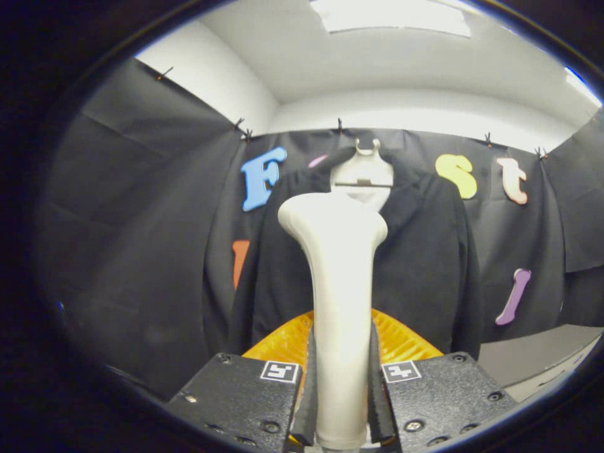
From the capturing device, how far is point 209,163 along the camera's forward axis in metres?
0.888

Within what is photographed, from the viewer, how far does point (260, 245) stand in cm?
40.4

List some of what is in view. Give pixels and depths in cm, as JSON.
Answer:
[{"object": "hanging black garment", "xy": [435, 264], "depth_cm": 26.9}]

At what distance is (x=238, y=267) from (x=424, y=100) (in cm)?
180.6

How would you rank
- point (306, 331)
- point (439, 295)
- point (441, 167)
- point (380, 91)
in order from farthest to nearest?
point (380, 91) → point (441, 167) → point (439, 295) → point (306, 331)

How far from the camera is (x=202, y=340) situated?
0.717m

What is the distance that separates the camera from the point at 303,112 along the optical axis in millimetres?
1615

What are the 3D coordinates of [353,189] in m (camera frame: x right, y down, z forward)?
(0.098, -0.084, 0.377)

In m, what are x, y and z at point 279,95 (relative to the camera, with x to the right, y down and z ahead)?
(-0.349, -1.625, 1.772)

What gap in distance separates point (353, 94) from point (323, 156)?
116.0 cm

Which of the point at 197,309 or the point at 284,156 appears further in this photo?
the point at 284,156

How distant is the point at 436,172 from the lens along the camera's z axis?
696 mm

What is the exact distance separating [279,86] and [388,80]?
1.103m

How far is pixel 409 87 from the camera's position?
1.211m

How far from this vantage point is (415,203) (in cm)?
30.9

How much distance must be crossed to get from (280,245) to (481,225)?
0.753 metres

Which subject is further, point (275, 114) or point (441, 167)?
point (275, 114)

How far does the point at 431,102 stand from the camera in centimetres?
103.7
